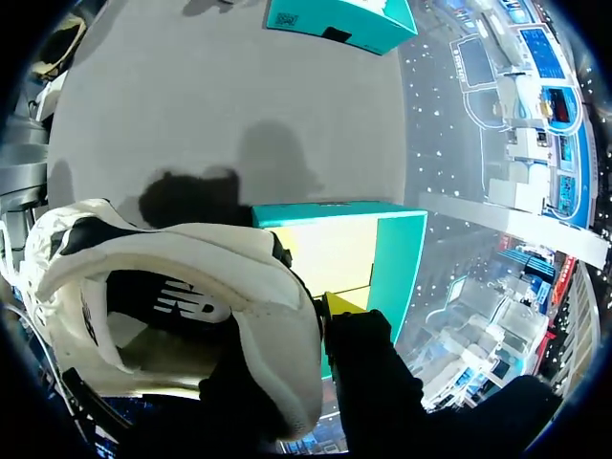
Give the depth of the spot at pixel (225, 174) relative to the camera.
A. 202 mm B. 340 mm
B
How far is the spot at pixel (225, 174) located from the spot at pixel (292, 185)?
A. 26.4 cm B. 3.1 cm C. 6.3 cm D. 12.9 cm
D
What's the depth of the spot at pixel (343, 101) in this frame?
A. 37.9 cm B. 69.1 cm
A
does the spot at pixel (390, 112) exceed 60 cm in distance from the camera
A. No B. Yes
A
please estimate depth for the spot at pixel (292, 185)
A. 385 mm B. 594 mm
A
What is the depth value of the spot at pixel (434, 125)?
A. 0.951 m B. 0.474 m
B
